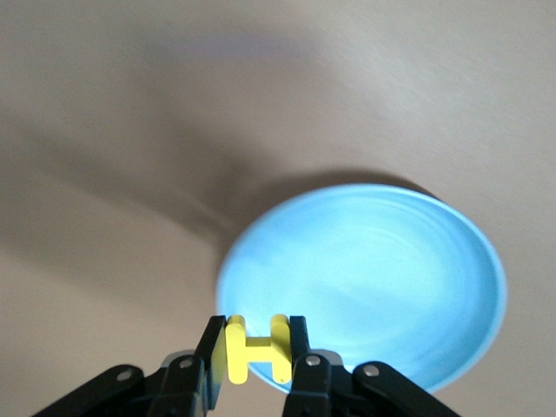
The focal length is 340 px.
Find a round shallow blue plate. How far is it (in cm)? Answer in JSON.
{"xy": [394, 280], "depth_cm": 24.7}
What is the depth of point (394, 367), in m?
0.276
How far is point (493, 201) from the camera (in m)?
0.222
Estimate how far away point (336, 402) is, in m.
0.105
